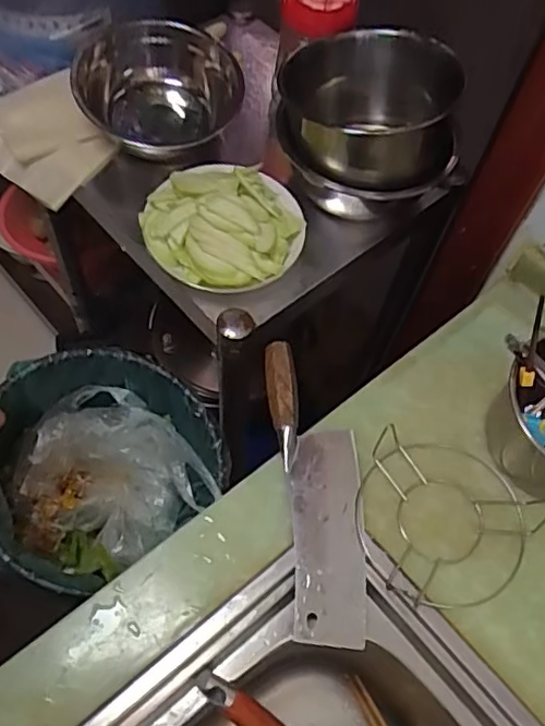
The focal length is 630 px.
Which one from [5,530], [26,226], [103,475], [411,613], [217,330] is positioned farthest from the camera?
[26,226]

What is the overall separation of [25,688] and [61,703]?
0.032m

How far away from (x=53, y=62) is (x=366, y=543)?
2.451 feet

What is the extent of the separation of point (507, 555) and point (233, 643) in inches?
10.16

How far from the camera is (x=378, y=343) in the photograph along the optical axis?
1149 mm

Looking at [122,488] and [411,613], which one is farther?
[122,488]

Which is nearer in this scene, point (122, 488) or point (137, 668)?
point (137, 668)

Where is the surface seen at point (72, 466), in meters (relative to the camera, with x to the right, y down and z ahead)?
(-0.239, 0.123, 0.750)

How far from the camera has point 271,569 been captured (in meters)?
0.553

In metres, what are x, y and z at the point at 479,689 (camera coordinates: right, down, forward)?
(0.174, 0.275, 0.521)

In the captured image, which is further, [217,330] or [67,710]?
[217,330]

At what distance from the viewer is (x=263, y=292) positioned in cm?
69.7

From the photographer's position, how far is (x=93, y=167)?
0.801 meters

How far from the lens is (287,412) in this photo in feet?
2.020

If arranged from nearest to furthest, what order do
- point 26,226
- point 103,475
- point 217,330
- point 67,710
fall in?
point 67,710 < point 217,330 < point 103,475 < point 26,226

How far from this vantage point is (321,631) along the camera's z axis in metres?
0.536

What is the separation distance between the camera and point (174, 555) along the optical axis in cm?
56.3

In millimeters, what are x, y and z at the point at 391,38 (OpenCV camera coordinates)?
(140, -380, 769)

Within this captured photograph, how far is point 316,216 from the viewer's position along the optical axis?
80.0 centimetres

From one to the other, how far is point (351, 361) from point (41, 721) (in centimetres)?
85.1

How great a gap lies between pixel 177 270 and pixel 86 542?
0.334 meters

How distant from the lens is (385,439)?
596 millimetres

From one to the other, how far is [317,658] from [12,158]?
2.316 ft
